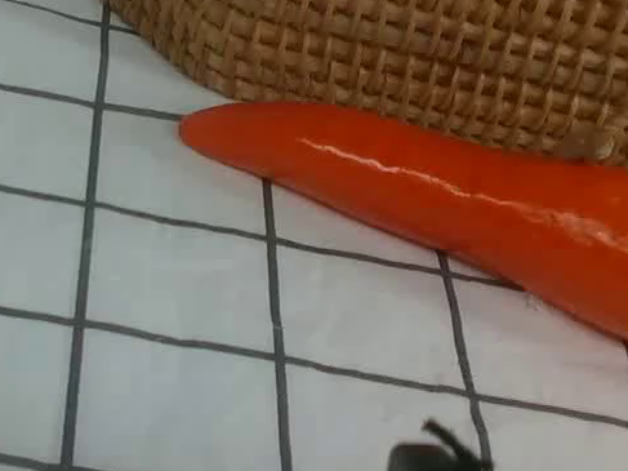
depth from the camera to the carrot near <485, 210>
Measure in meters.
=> roughly 0.307 meters
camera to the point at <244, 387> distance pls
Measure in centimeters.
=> roughly 27.6 centimeters
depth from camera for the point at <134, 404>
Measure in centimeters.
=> roughly 26.0 centimeters
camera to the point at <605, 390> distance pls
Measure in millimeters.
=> roughly 319 millimeters
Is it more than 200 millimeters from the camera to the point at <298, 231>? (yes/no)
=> yes
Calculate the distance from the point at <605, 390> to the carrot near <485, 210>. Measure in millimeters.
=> roughly 57 millimeters
